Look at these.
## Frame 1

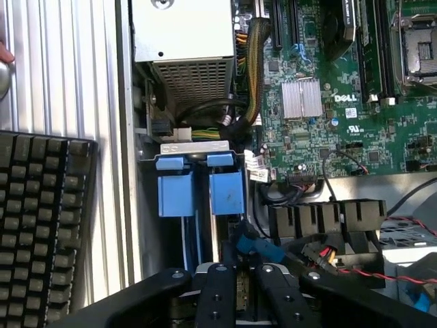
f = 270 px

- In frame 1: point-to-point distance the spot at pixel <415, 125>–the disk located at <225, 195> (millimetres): 279
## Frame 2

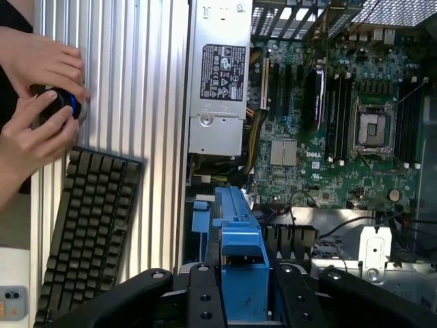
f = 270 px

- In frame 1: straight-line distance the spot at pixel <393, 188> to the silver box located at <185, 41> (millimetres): 299
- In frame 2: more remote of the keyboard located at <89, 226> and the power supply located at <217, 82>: keyboard
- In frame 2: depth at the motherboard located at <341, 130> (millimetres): 459
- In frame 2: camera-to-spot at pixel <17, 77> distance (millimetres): 440
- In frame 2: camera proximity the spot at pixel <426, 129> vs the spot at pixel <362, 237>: spot at pixel <362, 237>
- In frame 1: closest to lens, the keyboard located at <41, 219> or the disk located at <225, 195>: disk
